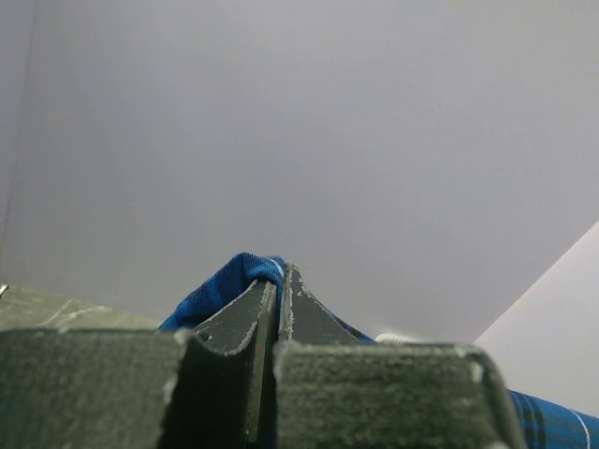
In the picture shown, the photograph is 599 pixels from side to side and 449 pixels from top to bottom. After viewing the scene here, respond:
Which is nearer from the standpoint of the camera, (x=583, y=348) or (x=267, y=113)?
(x=267, y=113)

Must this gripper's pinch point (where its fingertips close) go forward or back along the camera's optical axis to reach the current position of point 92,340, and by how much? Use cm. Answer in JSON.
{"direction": "back", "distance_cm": 11.6}

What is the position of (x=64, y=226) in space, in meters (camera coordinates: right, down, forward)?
(-0.464, 0.000, 0.720)

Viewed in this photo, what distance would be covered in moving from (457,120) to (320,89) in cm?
27.7

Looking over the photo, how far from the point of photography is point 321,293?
2.950ft

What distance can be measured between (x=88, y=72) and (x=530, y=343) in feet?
3.728

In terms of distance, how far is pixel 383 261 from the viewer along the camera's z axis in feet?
2.852

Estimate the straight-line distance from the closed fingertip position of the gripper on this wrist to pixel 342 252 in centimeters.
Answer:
70.0

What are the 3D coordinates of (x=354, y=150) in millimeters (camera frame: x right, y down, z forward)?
(109, -149, 712)

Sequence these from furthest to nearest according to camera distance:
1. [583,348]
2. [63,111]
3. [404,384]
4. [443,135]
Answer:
[583,348] → [443,135] → [63,111] → [404,384]

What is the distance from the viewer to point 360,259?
33.82 inches

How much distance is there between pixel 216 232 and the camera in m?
0.772

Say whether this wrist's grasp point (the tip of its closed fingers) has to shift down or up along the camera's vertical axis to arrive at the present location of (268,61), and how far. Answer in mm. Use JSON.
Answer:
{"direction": "up", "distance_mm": 294}

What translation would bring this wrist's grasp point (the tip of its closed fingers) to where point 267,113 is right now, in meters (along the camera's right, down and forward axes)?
(-0.049, -0.220, 0.505)

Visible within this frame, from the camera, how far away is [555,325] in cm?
89.1

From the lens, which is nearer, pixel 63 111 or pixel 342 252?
pixel 63 111

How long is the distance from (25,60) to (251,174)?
1.289 feet

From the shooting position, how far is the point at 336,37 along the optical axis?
60.1 cm

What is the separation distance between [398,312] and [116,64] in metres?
0.838

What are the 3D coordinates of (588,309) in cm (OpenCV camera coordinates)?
(67.1, 19.0, 83.8)

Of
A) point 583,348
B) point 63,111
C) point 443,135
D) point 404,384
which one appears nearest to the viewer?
point 404,384

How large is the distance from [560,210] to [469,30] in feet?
1.636

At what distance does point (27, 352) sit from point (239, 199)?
0.714 metres

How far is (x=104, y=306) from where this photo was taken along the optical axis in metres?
0.832

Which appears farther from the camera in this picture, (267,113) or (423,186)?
(423,186)

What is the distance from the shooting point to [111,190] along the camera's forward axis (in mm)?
694

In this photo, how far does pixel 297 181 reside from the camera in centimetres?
73.3
